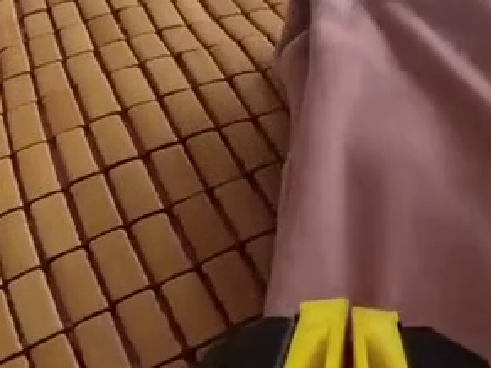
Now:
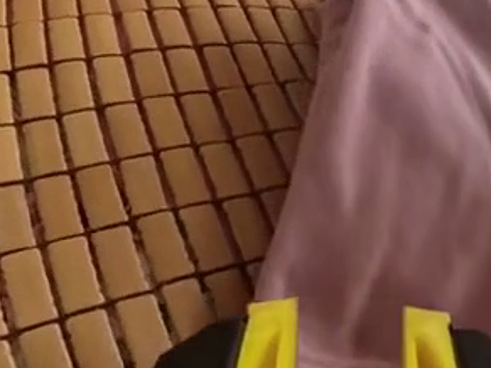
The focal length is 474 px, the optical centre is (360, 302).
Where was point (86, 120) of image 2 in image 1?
[34, 282]
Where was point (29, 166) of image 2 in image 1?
out of view
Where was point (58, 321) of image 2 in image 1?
out of view
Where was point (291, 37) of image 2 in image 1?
[255, 109]
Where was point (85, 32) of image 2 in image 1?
[20, 173]
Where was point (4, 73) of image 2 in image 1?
out of view
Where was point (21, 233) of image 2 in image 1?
out of view
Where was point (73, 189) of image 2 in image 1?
out of view
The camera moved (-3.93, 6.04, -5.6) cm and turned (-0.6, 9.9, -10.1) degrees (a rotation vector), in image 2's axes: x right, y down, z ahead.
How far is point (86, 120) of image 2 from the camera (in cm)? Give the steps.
Same point in image 1: (34, 282)
Lens distortion: too large to triangulate
Depth ≈ 23.5 cm
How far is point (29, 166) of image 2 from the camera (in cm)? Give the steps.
Same point in image 1: out of view, so can't triangulate
Depth ≈ 21.2 cm
